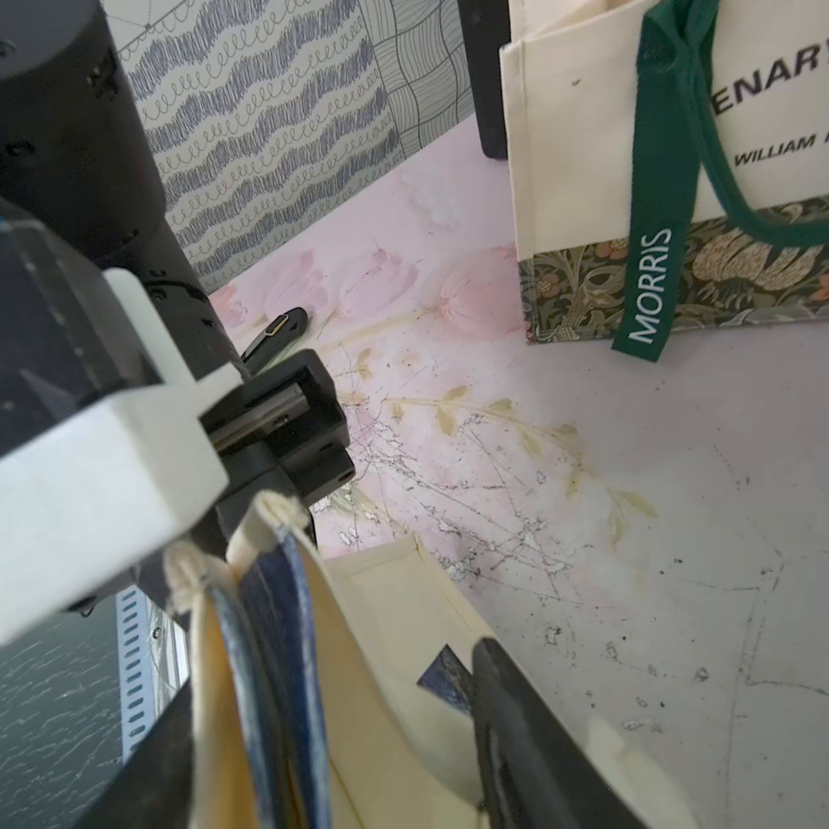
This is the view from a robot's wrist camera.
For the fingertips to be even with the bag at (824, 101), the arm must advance 24.4 cm.
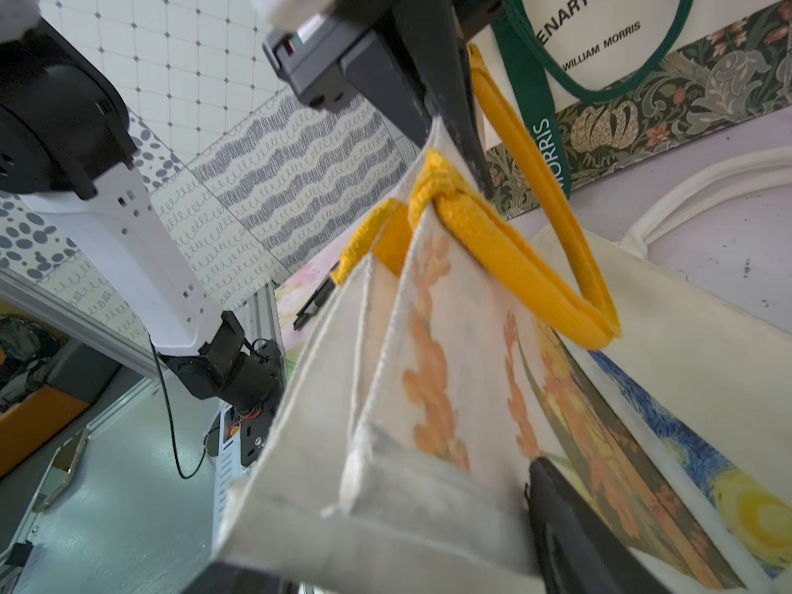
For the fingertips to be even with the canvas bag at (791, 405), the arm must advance 10.3 cm.
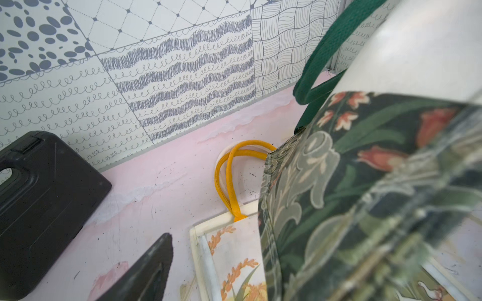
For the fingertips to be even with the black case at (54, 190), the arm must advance 19.8 cm.
